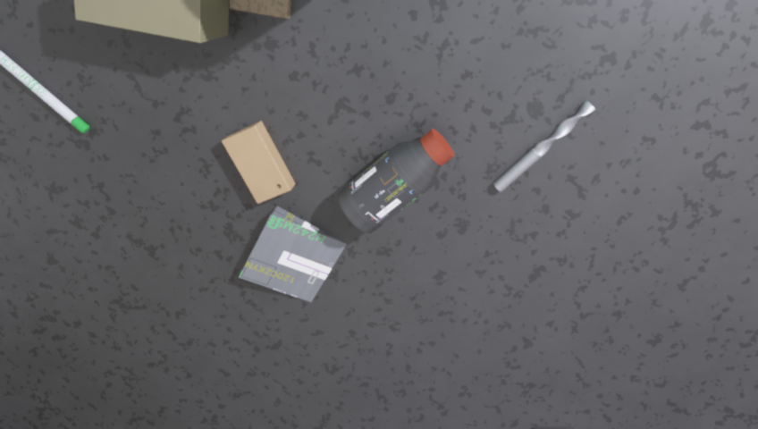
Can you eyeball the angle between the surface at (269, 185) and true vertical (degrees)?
90

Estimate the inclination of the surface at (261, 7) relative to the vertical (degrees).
90

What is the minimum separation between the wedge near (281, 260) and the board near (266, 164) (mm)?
14

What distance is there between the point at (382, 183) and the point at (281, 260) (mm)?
152

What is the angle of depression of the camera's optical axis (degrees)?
64

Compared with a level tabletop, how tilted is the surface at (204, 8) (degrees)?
89

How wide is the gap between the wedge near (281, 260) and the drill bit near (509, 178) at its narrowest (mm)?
157

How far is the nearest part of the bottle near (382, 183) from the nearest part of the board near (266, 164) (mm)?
48

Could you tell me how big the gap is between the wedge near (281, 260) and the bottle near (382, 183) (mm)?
45

